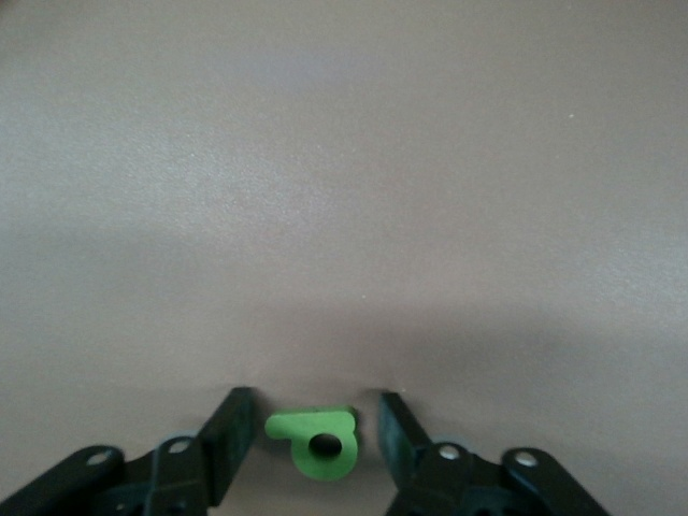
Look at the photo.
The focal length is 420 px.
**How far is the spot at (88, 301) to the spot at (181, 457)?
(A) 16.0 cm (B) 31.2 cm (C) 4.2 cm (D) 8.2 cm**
D

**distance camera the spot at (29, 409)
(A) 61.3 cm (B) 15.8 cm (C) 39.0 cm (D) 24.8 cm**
B

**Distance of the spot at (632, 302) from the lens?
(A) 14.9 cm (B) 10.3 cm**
A

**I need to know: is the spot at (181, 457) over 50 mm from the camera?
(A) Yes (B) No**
A

